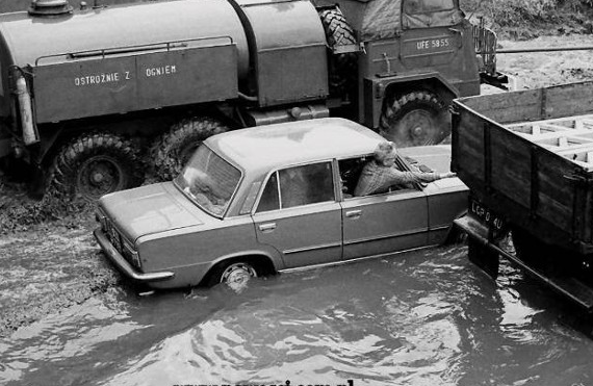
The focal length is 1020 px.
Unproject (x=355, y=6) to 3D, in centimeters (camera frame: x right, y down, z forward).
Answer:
(71, -225, 1228)

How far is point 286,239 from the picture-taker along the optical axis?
9037 mm

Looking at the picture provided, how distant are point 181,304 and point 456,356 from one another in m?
2.38

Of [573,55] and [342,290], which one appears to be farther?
[573,55]

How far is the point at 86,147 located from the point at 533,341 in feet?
17.9

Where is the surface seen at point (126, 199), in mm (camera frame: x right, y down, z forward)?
(-1596, 58, 9622)

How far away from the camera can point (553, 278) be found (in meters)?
8.25

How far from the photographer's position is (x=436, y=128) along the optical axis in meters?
12.8

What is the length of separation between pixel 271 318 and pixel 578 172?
9.26 ft

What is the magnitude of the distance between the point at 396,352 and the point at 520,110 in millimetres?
2765

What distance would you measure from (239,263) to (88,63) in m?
3.29

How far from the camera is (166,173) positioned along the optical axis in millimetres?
11497

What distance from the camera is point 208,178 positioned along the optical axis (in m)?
9.42

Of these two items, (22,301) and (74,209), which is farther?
(74,209)

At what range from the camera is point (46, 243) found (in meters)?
10.4

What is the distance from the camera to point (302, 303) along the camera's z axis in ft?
28.9

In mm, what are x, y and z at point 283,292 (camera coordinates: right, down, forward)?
(-113, 874, 8952)

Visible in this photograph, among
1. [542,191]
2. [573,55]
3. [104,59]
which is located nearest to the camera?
[542,191]

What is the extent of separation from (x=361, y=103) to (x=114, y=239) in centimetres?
425

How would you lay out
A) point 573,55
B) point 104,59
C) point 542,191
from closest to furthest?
point 542,191 < point 104,59 < point 573,55

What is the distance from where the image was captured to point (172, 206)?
30.3 ft

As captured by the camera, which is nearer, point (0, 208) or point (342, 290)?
point (342, 290)

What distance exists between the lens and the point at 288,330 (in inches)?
329
